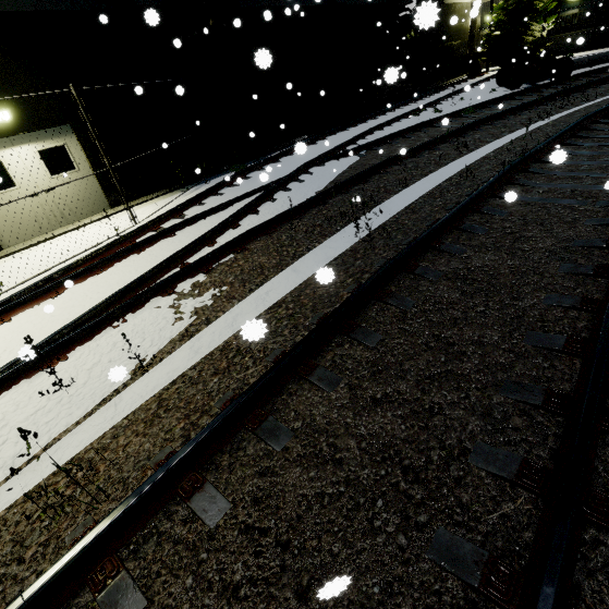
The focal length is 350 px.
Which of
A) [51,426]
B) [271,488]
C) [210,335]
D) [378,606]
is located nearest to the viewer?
[378,606]

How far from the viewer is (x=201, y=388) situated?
341 centimetres

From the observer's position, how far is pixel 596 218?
4.53 m

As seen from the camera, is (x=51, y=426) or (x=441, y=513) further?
(x=51, y=426)

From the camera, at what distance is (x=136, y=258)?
6.44 m

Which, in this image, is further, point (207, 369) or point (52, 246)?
point (52, 246)

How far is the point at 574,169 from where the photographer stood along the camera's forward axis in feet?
20.4

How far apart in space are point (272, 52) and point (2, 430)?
15.9 meters

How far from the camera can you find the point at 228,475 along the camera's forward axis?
2542mm

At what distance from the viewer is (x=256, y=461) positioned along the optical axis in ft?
8.51

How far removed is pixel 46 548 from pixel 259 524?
1446 millimetres

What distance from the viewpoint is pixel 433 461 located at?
2.34 meters

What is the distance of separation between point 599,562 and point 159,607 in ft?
7.52

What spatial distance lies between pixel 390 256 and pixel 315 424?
277 centimetres

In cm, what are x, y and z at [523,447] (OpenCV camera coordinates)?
(143, 93, 229)

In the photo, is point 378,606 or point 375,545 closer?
point 378,606

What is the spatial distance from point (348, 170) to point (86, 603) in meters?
9.20

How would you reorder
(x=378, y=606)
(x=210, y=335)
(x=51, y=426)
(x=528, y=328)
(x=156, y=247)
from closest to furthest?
(x=378, y=606) < (x=528, y=328) < (x=51, y=426) < (x=210, y=335) < (x=156, y=247)

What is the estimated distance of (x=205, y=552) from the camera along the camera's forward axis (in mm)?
2162

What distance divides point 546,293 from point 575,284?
33 centimetres

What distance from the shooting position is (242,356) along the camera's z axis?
3.68 m

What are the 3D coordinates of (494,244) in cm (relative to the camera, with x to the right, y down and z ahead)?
(249, -79, 452)

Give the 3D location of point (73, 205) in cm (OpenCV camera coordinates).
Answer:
(-681, -295, 1026)
